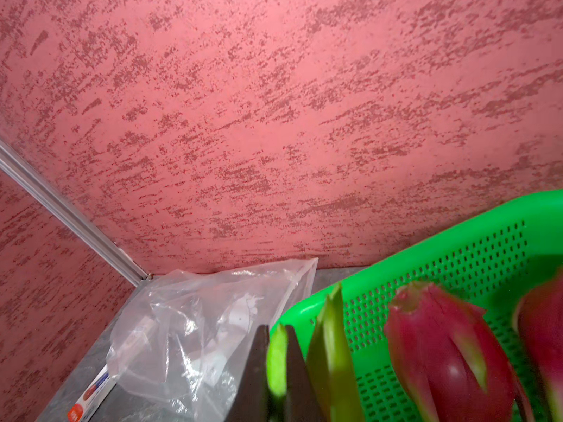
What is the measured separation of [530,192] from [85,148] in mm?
665

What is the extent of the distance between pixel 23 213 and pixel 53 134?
24.8 centimetres

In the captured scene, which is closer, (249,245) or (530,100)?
(530,100)

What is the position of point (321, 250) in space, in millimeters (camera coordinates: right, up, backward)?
(69, -63, -416)

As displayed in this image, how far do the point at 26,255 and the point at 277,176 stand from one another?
63.6 centimetres

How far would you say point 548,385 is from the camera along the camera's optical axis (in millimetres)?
176

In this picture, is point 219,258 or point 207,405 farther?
point 219,258

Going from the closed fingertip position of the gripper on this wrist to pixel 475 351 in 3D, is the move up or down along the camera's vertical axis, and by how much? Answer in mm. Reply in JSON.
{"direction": "down", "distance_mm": 51}

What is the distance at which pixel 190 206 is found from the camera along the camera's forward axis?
1.479 ft

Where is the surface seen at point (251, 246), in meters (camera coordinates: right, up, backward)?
(-0.061, -0.066, -0.475)

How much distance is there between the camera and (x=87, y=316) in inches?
24.62

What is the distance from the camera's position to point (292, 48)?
232 millimetres

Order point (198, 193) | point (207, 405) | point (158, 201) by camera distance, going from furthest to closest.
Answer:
point (158, 201), point (198, 193), point (207, 405)

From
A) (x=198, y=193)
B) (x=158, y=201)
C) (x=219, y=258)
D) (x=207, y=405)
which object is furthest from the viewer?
(x=219, y=258)

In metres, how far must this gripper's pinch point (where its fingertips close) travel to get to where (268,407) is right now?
0.03

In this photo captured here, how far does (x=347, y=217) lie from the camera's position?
0.35 meters

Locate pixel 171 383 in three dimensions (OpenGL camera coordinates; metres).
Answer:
(-0.146, -0.213, -0.315)

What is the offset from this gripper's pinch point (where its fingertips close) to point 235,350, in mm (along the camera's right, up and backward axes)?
(-70, -152, -271)

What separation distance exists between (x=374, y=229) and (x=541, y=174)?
0.17 metres

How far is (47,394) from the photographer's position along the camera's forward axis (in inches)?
21.39

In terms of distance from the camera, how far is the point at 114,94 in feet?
1.09

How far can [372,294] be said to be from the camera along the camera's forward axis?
0.869ft

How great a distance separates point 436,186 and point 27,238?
825 mm

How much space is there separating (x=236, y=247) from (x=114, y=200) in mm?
296

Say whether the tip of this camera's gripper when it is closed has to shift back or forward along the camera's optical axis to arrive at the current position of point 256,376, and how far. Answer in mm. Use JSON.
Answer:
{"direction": "back", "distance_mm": 27}

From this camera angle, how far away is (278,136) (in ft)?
0.98
